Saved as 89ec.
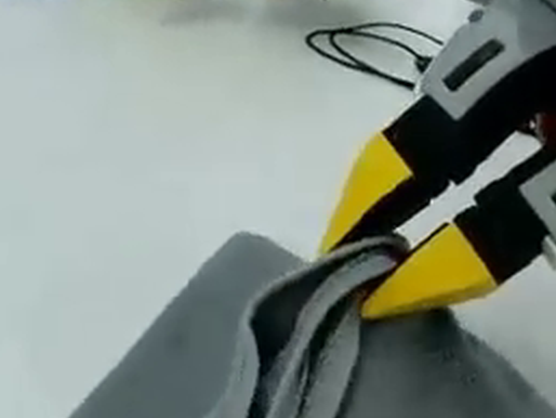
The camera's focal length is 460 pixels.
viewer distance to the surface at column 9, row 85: 35.0 cm
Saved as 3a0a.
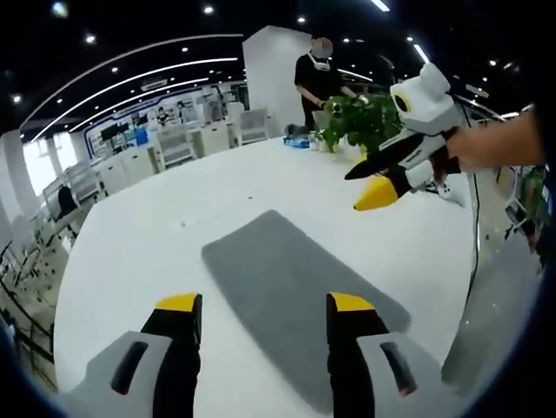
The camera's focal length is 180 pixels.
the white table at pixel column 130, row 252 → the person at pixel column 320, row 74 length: 189.8 cm
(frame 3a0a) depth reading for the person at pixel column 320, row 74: 134.7 cm
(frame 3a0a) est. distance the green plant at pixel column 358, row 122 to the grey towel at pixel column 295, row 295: 66.0 cm
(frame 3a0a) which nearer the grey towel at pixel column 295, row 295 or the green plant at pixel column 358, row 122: the grey towel
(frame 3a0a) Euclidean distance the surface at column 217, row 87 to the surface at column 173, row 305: 654.6 cm
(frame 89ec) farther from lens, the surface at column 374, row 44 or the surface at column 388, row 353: the surface at column 374, row 44
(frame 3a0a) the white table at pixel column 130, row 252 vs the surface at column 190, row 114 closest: the white table at pixel column 130, row 252
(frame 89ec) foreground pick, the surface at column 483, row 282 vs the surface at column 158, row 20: the surface at column 483, row 282
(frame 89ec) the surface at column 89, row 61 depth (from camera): 39.9 cm
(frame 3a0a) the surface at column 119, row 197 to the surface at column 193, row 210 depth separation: 16.5 cm
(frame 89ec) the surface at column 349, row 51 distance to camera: 54.0 cm
